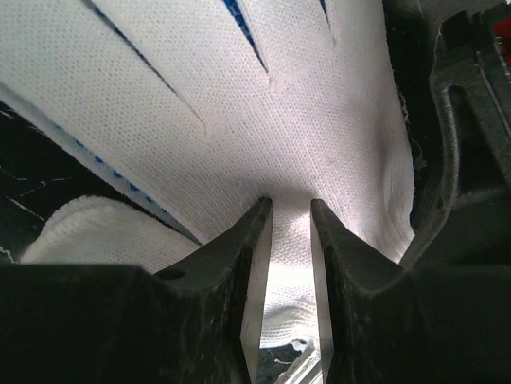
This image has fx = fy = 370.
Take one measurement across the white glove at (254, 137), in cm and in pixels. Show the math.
Physical size ≈ 13.7 cm
Edges: (50, 137), (406, 137)
Apparent size = 406 - 50 = 356 px
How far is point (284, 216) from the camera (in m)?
0.14
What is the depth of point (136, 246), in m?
0.12
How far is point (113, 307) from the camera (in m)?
0.03
